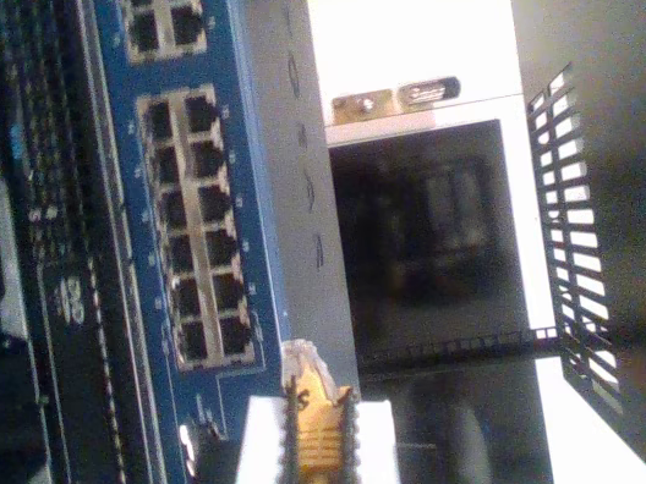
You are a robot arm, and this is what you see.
Prompt: what depth is the surface at (636,429) at
I need it in cm.
Response: 43

Prompt: what depth is the surface at (71,172) at
I need it in cm.
Response: 24

Prompt: what depth is the surface at (165,341) at
I need it in cm.
Response: 24

Prompt: what depth is the surface at (26,165) at
I need it in cm.
Response: 23

Prompt: what depth is the surface at (428,10) at
I need it in cm.
Response: 119

Prompt: what depth is the surface at (389,113) at
I need it in cm.
Response: 118

Prompt: Would the surface at (146,478) be more than 12cm from the camera in this shot? Yes or no?
Response: yes

Prompt: What is the Euclidean distance between the surface at (165,341) and the surface at (71,172), in cm?
Response: 6

